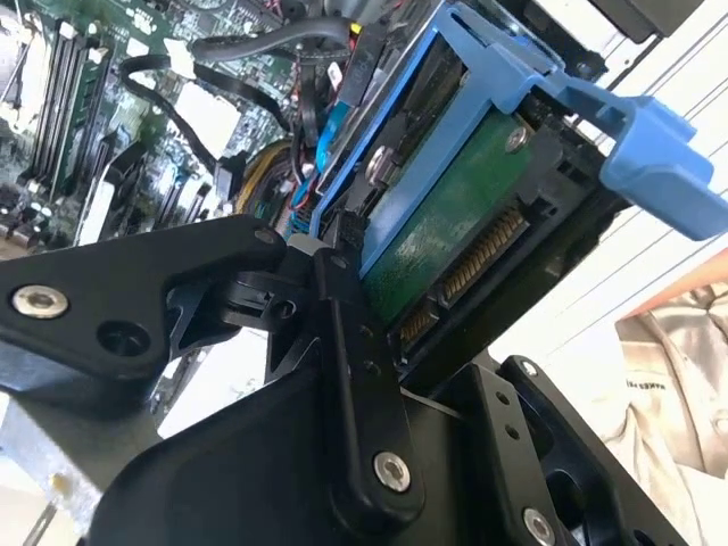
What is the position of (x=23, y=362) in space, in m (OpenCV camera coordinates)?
(-0.046, 0.012, 0.060)

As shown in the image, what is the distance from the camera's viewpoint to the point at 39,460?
64 mm

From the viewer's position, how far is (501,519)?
0.236 ft

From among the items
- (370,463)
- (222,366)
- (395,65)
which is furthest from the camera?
(222,366)

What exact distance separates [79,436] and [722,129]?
0.452 metres

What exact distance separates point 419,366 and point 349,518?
0.171 feet

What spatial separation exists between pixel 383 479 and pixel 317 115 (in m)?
0.215

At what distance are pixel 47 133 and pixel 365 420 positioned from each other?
15.78 inches

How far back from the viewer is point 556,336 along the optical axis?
0.494 metres

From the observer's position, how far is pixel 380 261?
0.132m

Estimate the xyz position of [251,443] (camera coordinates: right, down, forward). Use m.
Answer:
(-0.016, 0.025, 0.067)

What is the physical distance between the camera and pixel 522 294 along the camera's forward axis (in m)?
0.097

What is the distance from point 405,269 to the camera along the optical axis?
121mm

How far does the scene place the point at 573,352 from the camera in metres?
0.543

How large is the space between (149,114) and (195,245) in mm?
312

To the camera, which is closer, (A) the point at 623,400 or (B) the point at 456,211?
(B) the point at 456,211

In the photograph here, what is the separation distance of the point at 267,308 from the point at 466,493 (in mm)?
59

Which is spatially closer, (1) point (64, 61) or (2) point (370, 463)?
(2) point (370, 463)

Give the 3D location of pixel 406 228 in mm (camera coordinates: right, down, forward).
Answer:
(12, -13, 128)

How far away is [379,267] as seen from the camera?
13.1 centimetres

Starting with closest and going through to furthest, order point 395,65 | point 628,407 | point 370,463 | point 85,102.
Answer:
point 370,463 → point 395,65 → point 85,102 → point 628,407

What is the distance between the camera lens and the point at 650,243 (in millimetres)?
416
